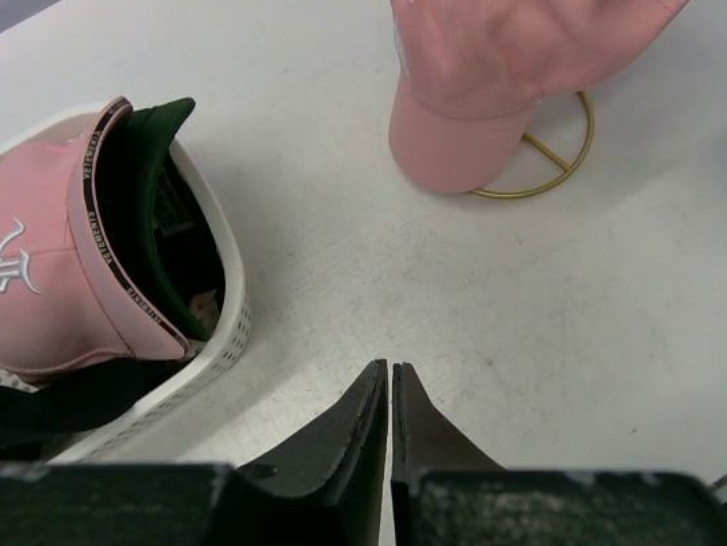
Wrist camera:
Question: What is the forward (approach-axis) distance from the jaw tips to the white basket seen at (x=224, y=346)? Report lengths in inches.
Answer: About 4.3 in.

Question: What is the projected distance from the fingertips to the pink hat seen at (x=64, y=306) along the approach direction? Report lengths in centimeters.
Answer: About 12.2 cm.

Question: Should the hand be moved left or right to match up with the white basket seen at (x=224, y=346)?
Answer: Left.

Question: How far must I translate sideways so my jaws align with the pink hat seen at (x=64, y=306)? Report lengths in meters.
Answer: 0.212 m to the left.

